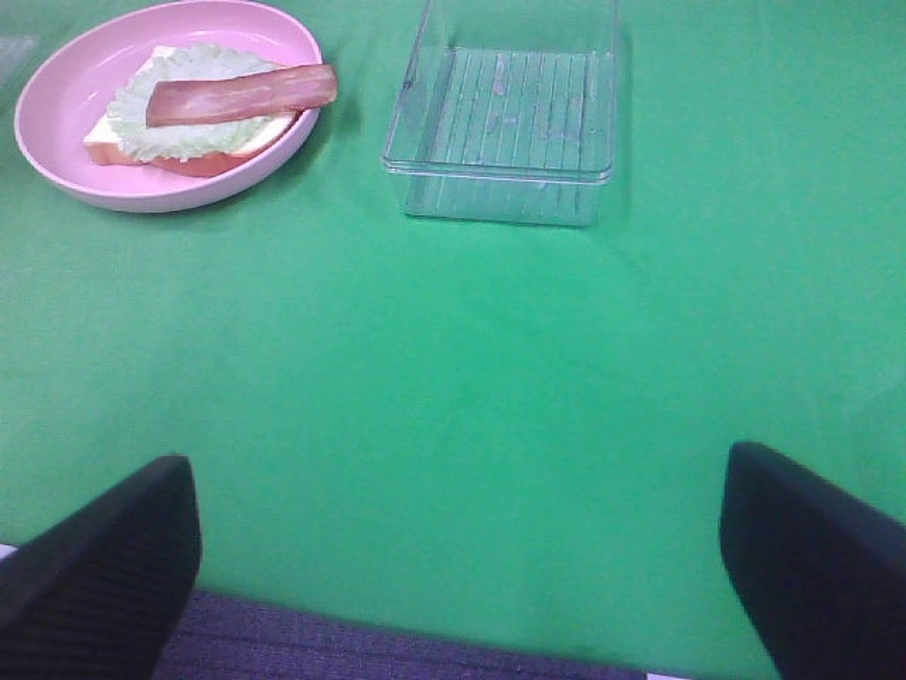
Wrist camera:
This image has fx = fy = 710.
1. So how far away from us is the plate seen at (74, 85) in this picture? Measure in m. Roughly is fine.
About 0.51 metres.
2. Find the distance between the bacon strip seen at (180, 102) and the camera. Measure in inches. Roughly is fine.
About 17 inches.
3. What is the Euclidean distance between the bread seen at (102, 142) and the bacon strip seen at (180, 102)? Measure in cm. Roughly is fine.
About 6 centimetres.
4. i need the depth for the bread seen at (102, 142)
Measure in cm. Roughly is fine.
About 45 centimetres.
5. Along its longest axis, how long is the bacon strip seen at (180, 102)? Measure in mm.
About 116 millimetres.
